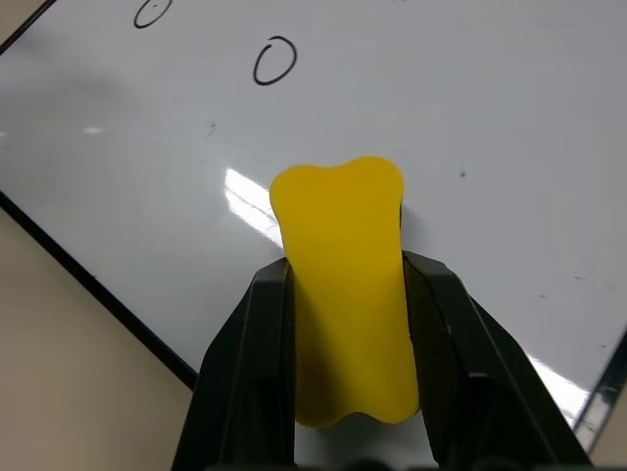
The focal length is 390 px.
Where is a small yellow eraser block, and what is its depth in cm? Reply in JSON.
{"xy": [338, 213], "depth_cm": 9.8}
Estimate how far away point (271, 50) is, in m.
0.158
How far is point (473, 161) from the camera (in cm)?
12.6
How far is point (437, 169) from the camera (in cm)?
12.7
